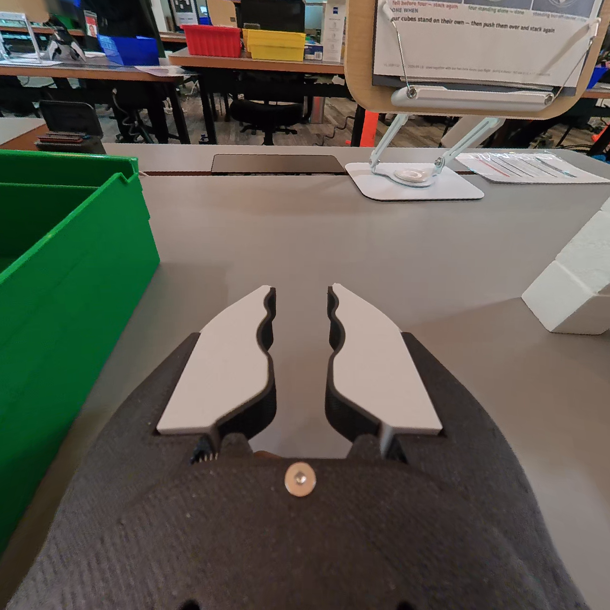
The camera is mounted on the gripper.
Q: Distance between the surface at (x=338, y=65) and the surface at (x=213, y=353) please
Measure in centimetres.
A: 179.7 cm
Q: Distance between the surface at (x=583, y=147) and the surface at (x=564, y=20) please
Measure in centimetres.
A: 395.8 cm
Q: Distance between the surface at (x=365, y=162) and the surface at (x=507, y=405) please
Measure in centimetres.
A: 52.6 cm
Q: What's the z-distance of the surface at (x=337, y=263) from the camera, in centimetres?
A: 30.2 cm
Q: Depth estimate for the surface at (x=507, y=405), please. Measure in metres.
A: 0.192 m
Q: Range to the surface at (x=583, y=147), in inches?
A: 110.6 in
